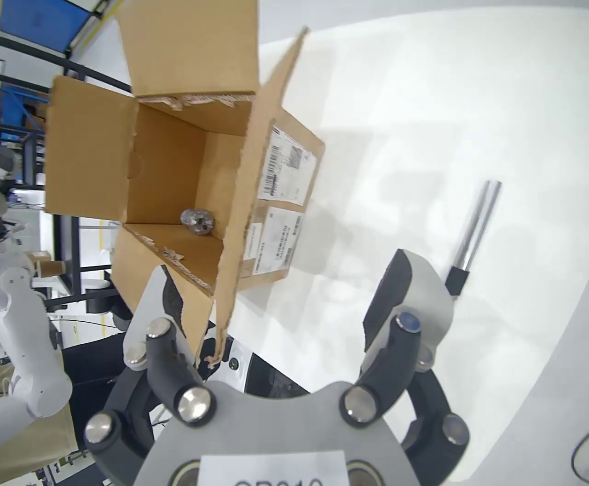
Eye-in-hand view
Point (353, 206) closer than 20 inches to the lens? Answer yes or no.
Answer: yes
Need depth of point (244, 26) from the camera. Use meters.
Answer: approximately 0.208 meters
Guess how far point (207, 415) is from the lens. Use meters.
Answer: approximately 0.057 meters
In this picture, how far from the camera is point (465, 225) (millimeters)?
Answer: approximately 259 millimeters
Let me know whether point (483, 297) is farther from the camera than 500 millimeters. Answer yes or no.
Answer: no
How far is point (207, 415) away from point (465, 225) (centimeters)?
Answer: approximately 31.6 centimeters
